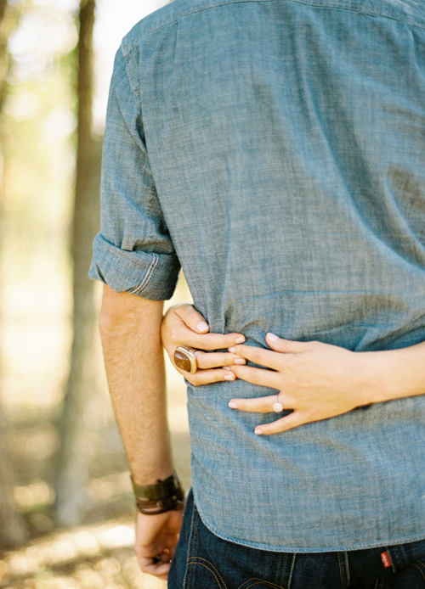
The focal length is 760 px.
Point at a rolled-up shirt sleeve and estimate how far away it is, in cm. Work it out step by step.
Pixel: (130, 204)
Edge pixels: (118, 51), (140, 295)
Span in the image = sqrt((140 - 118)^2 + (295 - 51)^2) = 245 px
Real span ≈ 31.1 cm
Distance from the camera = focal length * real span / span in the image = 760 * 31.1 / 245 = 96.5 cm
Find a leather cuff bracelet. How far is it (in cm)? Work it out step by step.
Pixel: (159, 496)
Edge pixels: (136, 500), (183, 492)
Span in the image = sqrt((183 - 136)^2 + (500 - 492)^2) = 48 px
Real span ≈ 7.2 cm
Distance from the camera = focal length * real span / span in the image = 760 * 7.2 / 48 = 114.0 cm
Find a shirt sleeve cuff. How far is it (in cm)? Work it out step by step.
Pixel: (134, 270)
Edge pixels: (93, 258), (176, 283)
Span in the image = sqrt((176 - 93)^2 + (283 - 258)^2) = 87 px
Real span ≈ 11.4 cm
Distance from the camera = focal length * real span / span in the image = 760 * 11.4 / 87 = 99.6 cm
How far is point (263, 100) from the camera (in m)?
0.877
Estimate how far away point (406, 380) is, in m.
0.885
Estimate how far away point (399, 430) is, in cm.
89.6
